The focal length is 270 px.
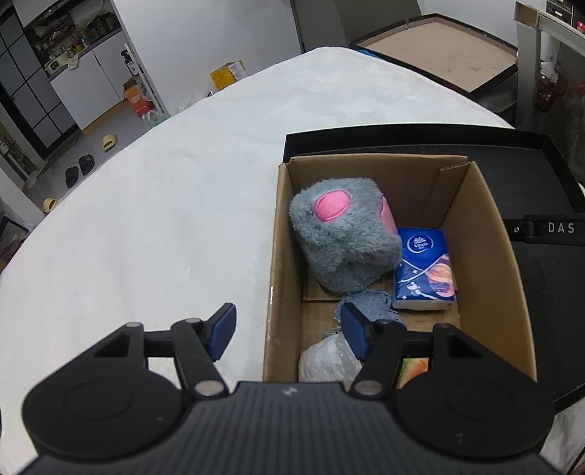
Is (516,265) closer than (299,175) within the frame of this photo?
Yes

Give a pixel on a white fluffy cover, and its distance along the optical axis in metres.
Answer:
(164, 219), 0.356 metres

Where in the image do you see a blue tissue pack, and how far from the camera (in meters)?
[424, 270], 0.199 meters

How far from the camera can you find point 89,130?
6.237 ft

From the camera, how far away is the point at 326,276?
196 millimetres

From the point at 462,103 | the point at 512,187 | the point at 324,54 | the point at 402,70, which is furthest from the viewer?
the point at 324,54

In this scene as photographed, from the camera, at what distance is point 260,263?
282mm

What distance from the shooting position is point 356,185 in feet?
0.597

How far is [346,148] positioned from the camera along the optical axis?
335 millimetres

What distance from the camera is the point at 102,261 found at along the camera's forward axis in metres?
0.341

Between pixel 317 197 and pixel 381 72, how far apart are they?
0.452 m

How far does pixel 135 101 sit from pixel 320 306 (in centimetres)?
211.9

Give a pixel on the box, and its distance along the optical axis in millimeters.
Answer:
(490, 255), 152 millimeters

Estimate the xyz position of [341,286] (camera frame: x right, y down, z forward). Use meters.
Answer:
(0.041, 0.034, 0.205)

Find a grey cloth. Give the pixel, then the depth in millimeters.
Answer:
[369, 299], 207 millimeters

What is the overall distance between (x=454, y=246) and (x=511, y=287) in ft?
0.304

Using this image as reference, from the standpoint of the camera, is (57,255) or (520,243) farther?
(57,255)

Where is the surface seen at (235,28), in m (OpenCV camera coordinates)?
(-0.286, -1.172, 1.126)

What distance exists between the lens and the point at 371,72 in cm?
45.4

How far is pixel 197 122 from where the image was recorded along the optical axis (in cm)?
48.9

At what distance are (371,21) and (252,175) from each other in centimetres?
67.4
